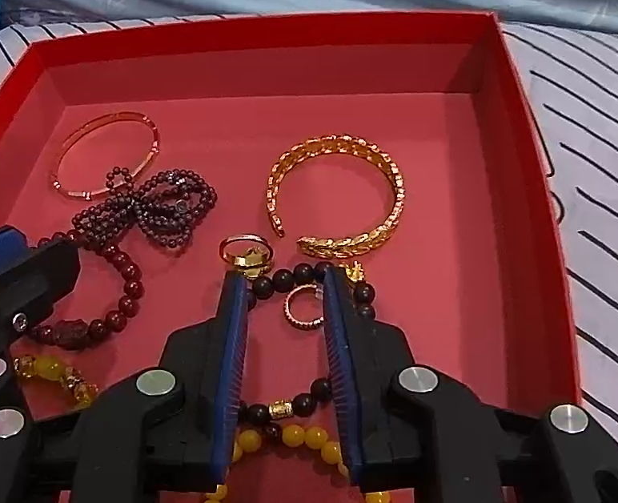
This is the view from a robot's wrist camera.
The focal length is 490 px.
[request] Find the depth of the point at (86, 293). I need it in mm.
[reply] 197 mm.
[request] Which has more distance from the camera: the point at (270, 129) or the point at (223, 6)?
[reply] The point at (223, 6) is the farther one.
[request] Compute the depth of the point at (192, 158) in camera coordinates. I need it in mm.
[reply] Estimated at 228 mm.
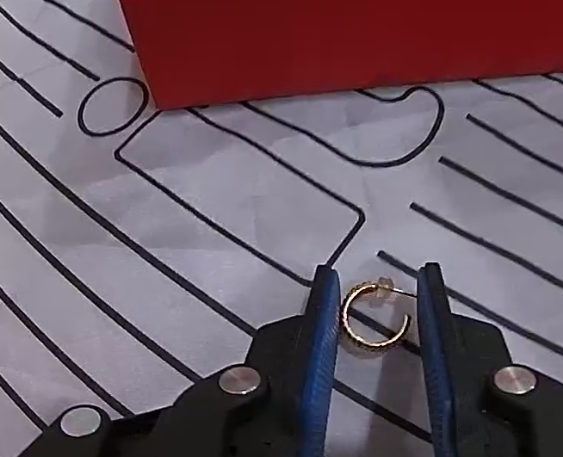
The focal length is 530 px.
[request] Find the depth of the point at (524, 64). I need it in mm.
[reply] 159 mm.
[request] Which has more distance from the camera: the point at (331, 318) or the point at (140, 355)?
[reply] The point at (140, 355) is the farther one.
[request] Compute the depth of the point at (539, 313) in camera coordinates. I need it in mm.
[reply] Estimated at 131 mm.
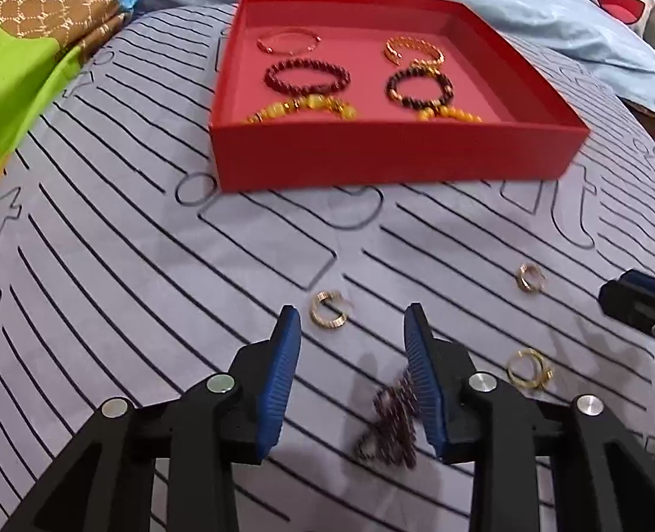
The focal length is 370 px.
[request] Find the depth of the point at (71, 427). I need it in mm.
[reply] 128 mm.
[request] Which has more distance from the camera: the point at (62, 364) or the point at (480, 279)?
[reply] The point at (480, 279) is the farther one.
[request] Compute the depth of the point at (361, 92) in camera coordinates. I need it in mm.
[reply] Estimated at 264 mm.
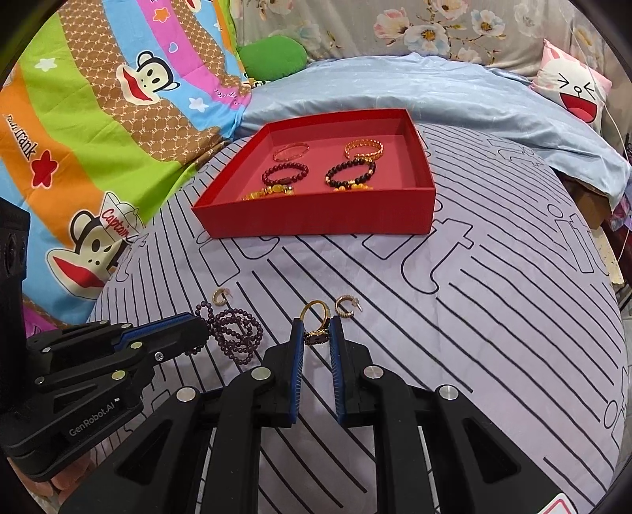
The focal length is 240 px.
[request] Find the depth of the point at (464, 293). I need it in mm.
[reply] 166 mm.
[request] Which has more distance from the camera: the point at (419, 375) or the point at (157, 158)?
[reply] The point at (157, 158) is the farther one.
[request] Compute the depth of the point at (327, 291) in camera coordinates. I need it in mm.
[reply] Estimated at 198 mm.
